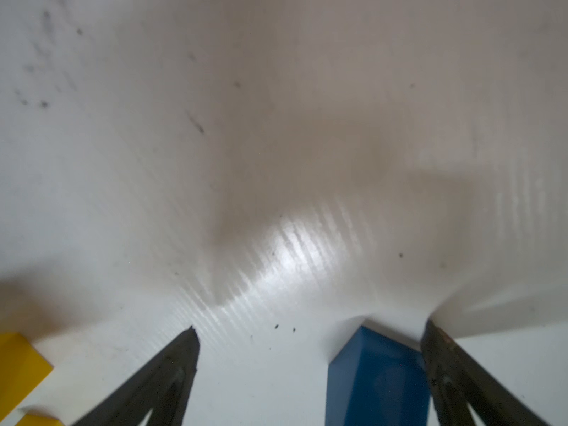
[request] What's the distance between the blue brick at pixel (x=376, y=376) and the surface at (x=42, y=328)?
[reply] 6.8 inches
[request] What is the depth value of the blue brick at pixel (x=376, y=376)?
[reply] 3.5 inches
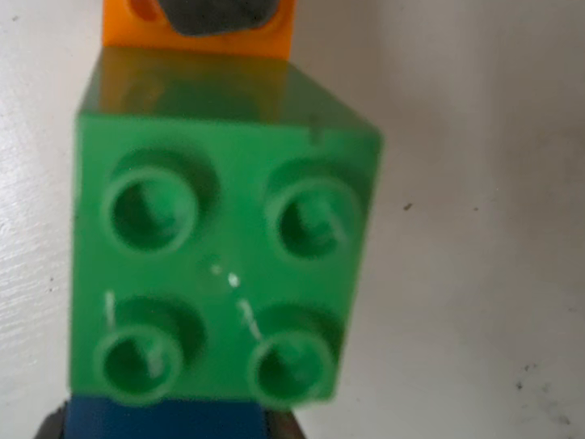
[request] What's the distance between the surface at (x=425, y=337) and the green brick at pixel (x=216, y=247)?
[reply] 6.3 inches
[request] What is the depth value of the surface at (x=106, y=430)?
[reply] 3.2 inches
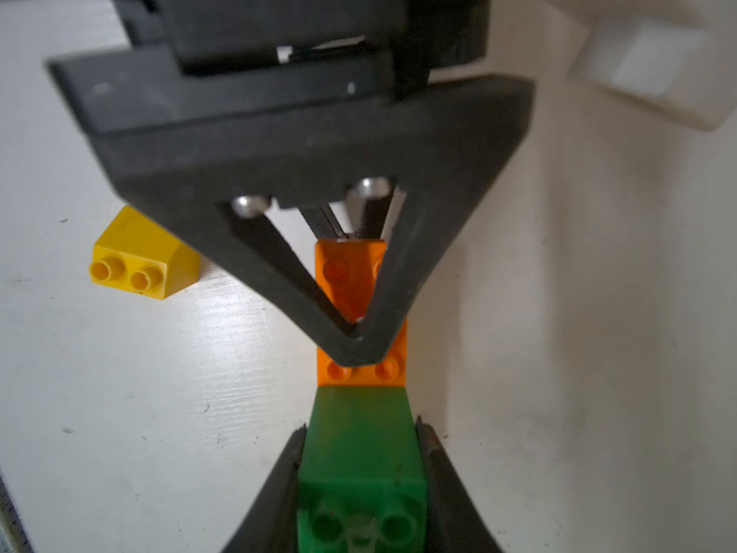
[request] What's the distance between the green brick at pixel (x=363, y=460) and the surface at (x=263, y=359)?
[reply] 4.1 inches
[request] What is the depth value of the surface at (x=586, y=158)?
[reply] 6.1 inches
